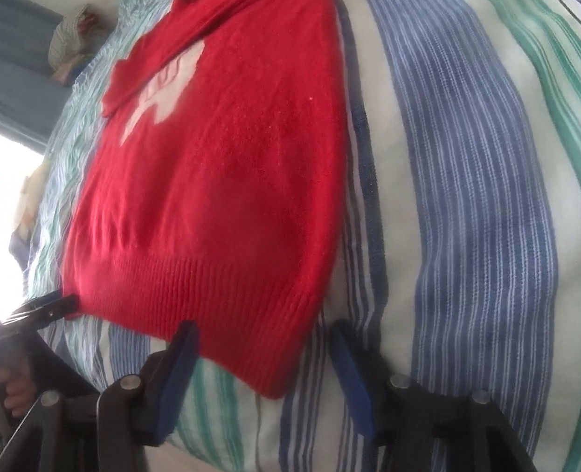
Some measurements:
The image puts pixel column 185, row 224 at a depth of 145 mm.
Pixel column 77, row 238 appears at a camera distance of 255 mm.
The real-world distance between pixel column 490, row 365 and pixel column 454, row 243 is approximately 42 mm.
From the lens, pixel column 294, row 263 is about 109 mm away.
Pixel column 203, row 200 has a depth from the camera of 140 mm.
